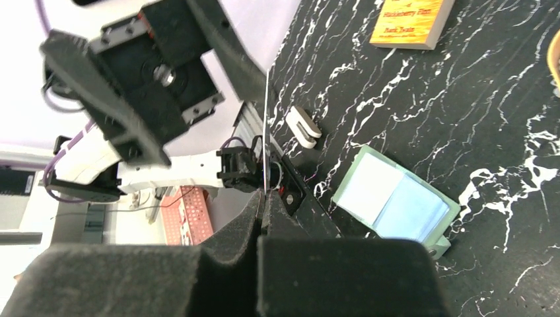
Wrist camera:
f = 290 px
The picture puts pixel (278, 96) at a depth of 72 centimeters.
The picture puts pixel (321, 98) at a depth of 58 centimeters.
The picture puts pixel (386, 39) at a depth of 44 centimeters.
The picture puts pixel (201, 160) at a depth of 57 centimeters.
The picture puts pixel (225, 160) at a depth of 56 centimeters.
The picture puts pixel (123, 236) at a depth of 250 centimeters.
From the lens, pixel (355, 67) is about 51 centimeters away.
